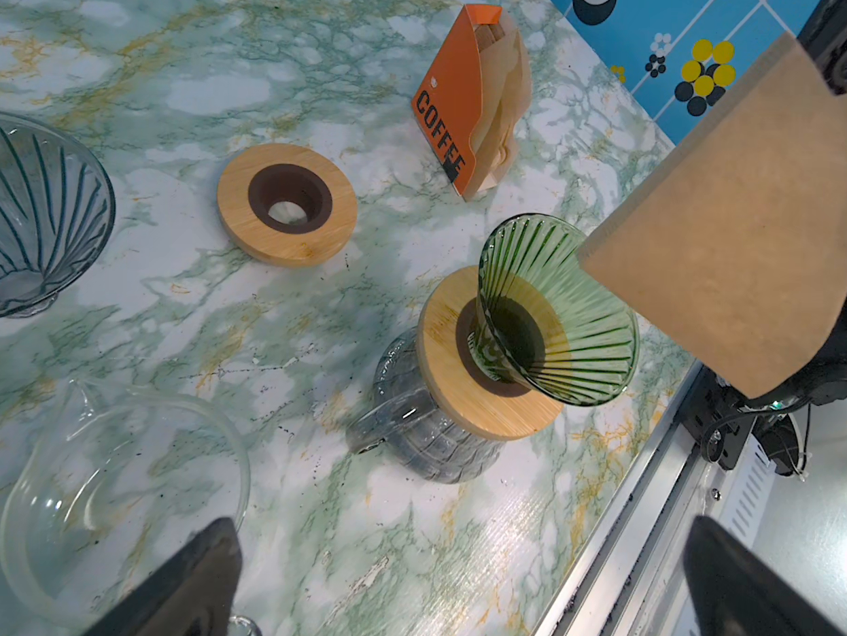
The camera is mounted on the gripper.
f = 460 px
Were the photo reflected across its vertical midline, where would the wooden collar @ (285,205) end up, left or right?
right
If the camera rolled a full turn around its lens axis, which side of the image would the wooden collar @ (285,205) be on, left or right?
left
